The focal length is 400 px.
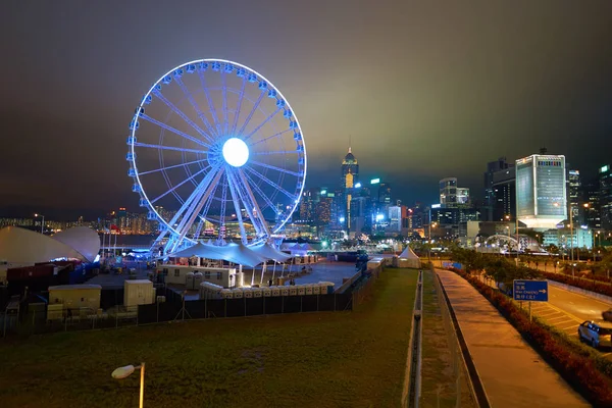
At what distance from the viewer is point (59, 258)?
42.7m

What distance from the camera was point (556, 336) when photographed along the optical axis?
1792 cm

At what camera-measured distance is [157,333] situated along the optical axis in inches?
687

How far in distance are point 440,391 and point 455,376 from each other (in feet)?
3.98

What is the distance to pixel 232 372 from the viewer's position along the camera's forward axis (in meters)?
12.7

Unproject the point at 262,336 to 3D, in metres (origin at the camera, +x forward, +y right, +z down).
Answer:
(17.36, -1.86, 5.67)

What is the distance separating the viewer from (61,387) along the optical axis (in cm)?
1127

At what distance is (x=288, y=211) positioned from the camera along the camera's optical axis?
50.2 meters

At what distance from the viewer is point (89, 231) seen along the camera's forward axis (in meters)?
52.2

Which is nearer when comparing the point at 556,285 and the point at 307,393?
the point at 307,393

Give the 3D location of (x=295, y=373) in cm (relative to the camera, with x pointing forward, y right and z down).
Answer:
(1270, -34, 533)

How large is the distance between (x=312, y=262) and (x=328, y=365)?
4692cm

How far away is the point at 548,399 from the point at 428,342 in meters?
6.35

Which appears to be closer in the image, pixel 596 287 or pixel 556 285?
pixel 596 287

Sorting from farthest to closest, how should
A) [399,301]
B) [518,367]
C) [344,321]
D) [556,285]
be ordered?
[556,285], [399,301], [344,321], [518,367]

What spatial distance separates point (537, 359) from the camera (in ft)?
49.1

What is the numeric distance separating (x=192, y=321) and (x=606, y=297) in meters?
29.6

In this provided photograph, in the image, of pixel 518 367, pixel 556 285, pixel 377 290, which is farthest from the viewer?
pixel 556 285

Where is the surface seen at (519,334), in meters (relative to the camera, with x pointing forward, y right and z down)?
(18.95, 10.01, 6.09)

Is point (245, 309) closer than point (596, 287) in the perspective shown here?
Yes

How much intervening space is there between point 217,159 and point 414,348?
99.4 ft

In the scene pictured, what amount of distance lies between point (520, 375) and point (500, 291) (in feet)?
71.6

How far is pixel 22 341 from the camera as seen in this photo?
51.7 ft
